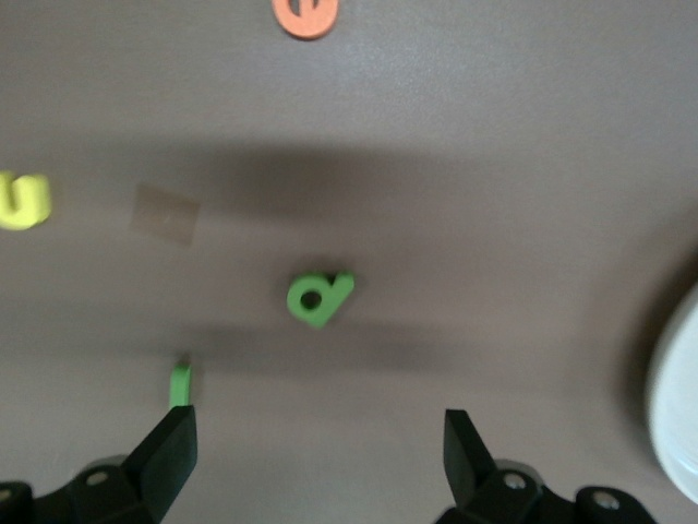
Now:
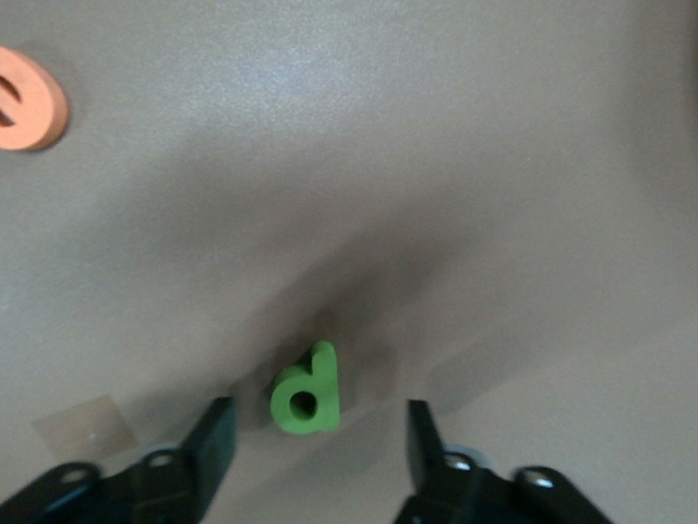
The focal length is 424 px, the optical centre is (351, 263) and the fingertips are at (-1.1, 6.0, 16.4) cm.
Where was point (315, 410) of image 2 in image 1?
[314, 308]
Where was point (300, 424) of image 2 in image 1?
[299, 309]
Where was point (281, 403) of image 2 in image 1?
[300, 290]
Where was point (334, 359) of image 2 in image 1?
[350, 288]
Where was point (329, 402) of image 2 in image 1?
[327, 310]
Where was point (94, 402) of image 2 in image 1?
[183, 200]
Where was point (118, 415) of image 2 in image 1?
[193, 220]
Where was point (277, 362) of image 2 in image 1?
[313, 263]
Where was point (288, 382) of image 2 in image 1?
[313, 281]
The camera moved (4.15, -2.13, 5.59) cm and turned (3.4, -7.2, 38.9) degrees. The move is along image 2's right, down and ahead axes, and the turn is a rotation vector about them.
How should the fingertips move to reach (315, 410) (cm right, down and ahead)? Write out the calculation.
In image 1: (314, 308)
Lens distortion: small
Without the rotation = (314, 308) rotated by (-3.4, 7.2, -38.9) degrees = (408, 328)
Disparity in x = 408 - 315 = 93 px
Pixels from centre = 408 - 351 = 57 px
Depth = (focal length · move right - pixels from centre · move ahead) / disparity = (424 · 4.15 - 57 · 5.59) / 93 = (1759.6 - 318.63) / 93 = 1440.97 / 93 = 15.5 cm
Right of the camera = (x - centre x) · depth / focal length = (315 - 351) · 15.5 / 424 = -1.3 cm
Down from the camera = (y - centre y) · depth / focal length = (410 - 263) · 15.5 / 424 = 5.4 cm
From the fingertips = (right, down, depth) - fingertips = (-1.3, 5.4, 15.5) - (-1.1, 6.0, 16.4) = (-0.2, -0.6, -0.9) cm
Between the fingers? yes
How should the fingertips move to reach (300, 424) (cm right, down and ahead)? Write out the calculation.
In image 1: (299, 309)
Lens distortion: small
Without the rotation = (299, 309) rotated by (-3.4, 7.2, -38.9) degrees = (397, 338)
Disparity in x = 397 - 300 = 97 px
Pixels from centre = 397 - 351 = 46 px
Depth = (focal length · move right - pixels from centre · move ahead) / disparity = (424 · 4.15 - 46 · 5.59) / 97 = (1759.6 - 257.14) / 97 = 1502.46 / 97 = 15.5 cm
Right of the camera = (x - centre x) · depth / focal length = (300 - 351) · 15.5 / 424 = -1.9 cm
Down from the camera = (y - centre y) · depth / focal length = (424 - 263) · 15.5 / 424 = 5.9 cm
From the fingertips = (right, down, depth) - fingertips = (-1.9, 5.9, 15.5) - (-1.1, 6.0, 16.4) = (-0.8, -0.1, -0.9) cm
Between the fingers? yes
